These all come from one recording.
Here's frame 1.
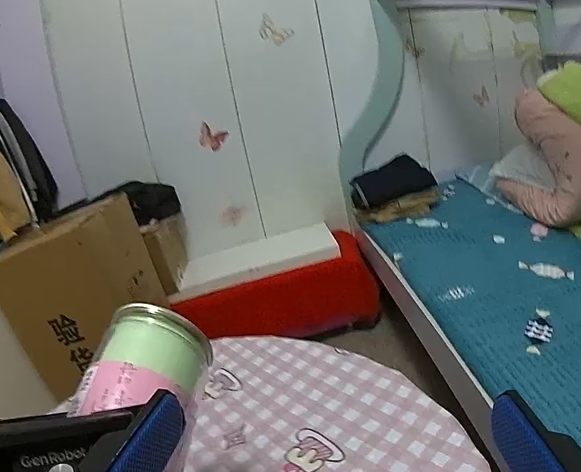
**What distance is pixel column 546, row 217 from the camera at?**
Somewhere near 3.6 feet.

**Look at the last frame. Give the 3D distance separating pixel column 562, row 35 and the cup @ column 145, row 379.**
Estimated: 6.9 feet.

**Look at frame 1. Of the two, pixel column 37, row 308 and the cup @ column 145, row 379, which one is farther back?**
Pixel column 37, row 308, by depth.

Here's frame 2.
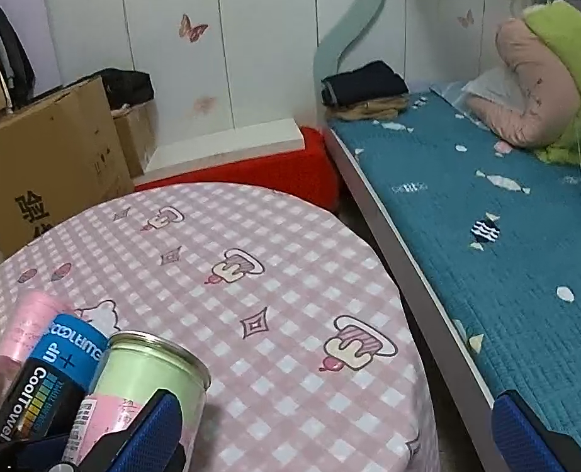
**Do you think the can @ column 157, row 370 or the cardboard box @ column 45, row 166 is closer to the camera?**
That would be the can.

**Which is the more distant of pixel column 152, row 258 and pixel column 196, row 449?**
Pixel column 152, row 258 is further away.

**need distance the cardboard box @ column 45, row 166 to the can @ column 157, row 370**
Estimated: 3.4 feet.

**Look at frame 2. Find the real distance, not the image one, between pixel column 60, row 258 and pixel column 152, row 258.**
Somewhere around 0.5 feet.

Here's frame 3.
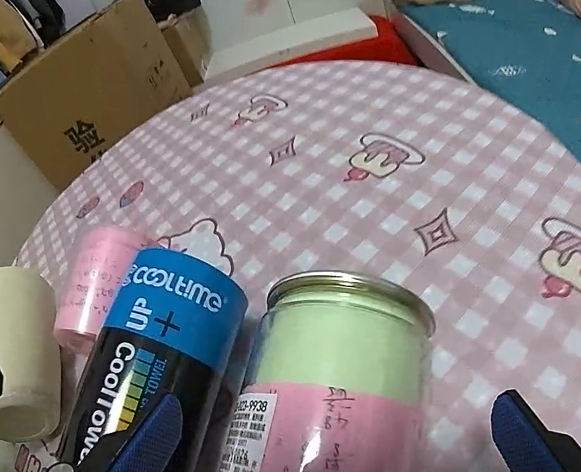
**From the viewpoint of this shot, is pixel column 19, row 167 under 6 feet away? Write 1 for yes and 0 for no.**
1

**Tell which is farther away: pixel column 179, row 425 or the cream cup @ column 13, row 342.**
The cream cup @ column 13, row 342.

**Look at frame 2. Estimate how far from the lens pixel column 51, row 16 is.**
Roughly 4.1 feet.

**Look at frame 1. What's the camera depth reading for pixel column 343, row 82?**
Roughly 5.1 feet from the viewpoint.

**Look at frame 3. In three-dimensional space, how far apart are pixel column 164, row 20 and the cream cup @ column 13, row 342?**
Close to 4.2 feet.

